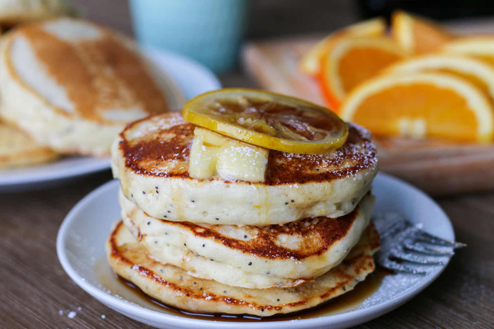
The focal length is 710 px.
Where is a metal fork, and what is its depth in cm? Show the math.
Pixel: (409, 244)
Edges: (377, 231), (449, 257)
Size in pixels = sqrt((449 - 377)^2 + (257 - 231)^2) = 77 px
Actual size ≈ 3.2 cm
Depth = focal length * actual size / size in pixels = 710 * 3.2 / 77 = 29.5 cm
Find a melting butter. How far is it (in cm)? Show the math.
Pixel: (225, 158)
Edges: (190, 150), (265, 167)
Size in pixels = sqrt((265 - 190)^2 + (167 - 150)^2) = 77 px
Actual size ≈ 2.7 cm
Depth = focal length * actual size / size in pixels = 710 * 2.7 / 77 = 24.9 cm
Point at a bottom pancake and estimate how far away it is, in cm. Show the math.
Pixel: (229, 296)
Edges: (116, 272), (361, 280)
Size in pixels = sqrt((361 - 116)^2 + (280 - 272)^2) = 245 px
Actual size ≈ 9.1 cm
Depth = focal length * actual size / size in pixels = 710 * 9.1 / 245 = 26.4 cm
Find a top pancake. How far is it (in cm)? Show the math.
Pixel: (238, 199)
Edges: (113, 169), (368, 187)
Size in pixels = sqrt((368 - 113)^2 + (187 - 169)^2) = 256 px
Actual size ≈ 9.2 cm
Depth = focal length * actual size / size in pixels = 710 * 9.2 / 256 = 25.5 cm
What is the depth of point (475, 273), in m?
0.307
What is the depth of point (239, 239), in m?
0.257
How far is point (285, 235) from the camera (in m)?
0.261
